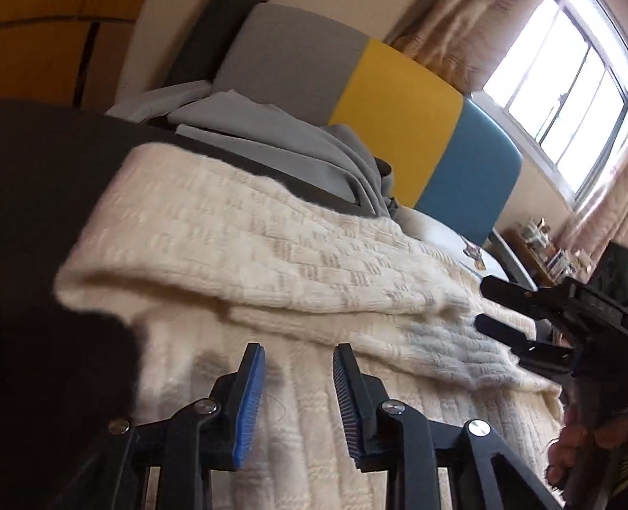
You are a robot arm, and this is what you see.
- Tell me the distance from the viewpoint to the crumpled grey garment at [286, 142]. Answer in m. A rough figure will do.
- Around 0.61 meters.
- Tell me the distance from the viewpoint to the cream knit sweater at [257, 237]. Answer in m. A rough figure will do.
- Around 0.18 meters.
- Tell me the distance from the viewpoint to pixel [440, 107]. Answer in m. A rough figure will do.
- Around 0.79 meters.
- Tell me the distance from the viewpoint to pixel [523, 173]. Answer in m. A rough figure will do.
- Around 1.14 meters.
- Tell me the distance from the viewpoint to pixel [540, 283]. Answer in m. A rough figure will do.
- Around 1.07 meters.
- Tell me the distance from the viewpoint to pixel [540, 234]. Answer in m. A rough figure will do.
- Around 1.15 meters.
- Using depth, how far is the crumpled grey garment at [286, 142] from the cream knit sweater at [257, 237]? Answer in m. A rough figure will do.
- Roughly 0.49 meters.
